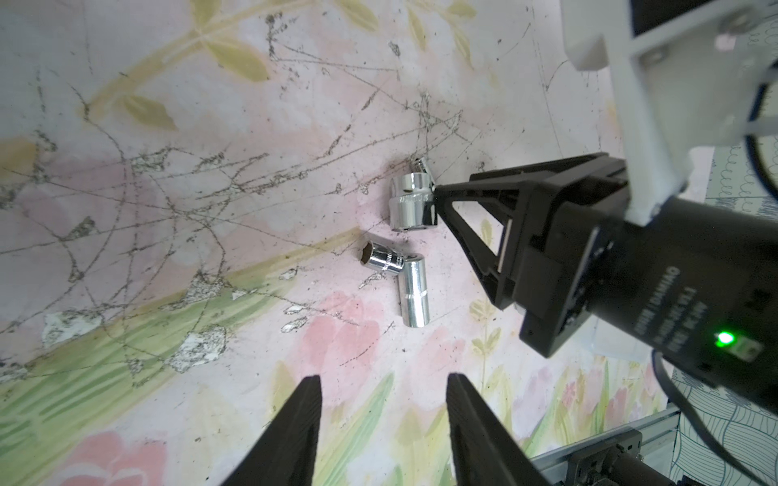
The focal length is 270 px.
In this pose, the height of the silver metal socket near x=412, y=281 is 18 mm.
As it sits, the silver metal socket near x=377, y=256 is 16 mm tall.
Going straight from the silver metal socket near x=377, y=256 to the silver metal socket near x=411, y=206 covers 37 mm.
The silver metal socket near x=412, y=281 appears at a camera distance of 186 mm.
